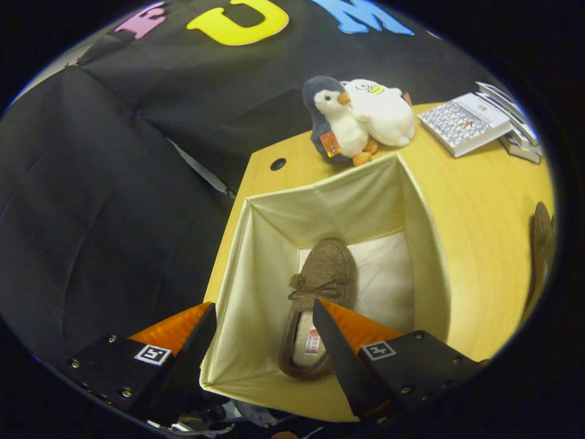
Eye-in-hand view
| farther object (point (356, 294) | point (300, 167)) | point (300, 167) |
| point (297, 195) depth | 8.9 in |
| depth reading for the box at pixel (258, 256) | 9.6 in |
| point (202, 201) z distance from camera | 33.9 in |
| point (355, 94)-point (102, 187) closer to camera | point (355, 94) |
| point (278, 199) distance from viewpoint | 9.3 in |
